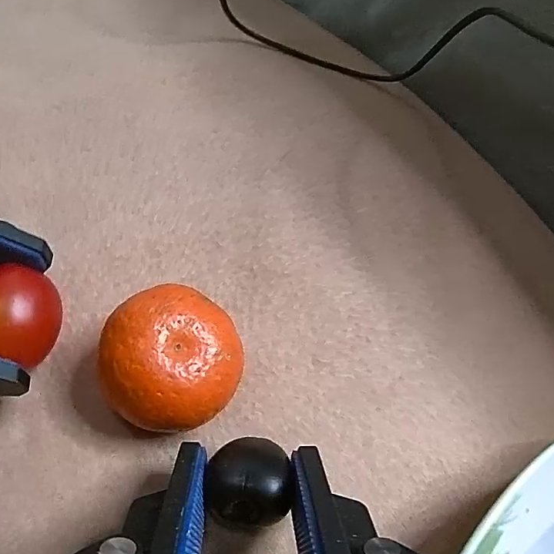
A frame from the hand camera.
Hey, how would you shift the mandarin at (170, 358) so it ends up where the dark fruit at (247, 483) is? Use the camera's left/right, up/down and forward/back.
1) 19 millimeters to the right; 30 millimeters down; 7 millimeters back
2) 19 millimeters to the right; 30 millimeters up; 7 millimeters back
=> 1
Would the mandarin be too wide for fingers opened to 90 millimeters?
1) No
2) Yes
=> 1
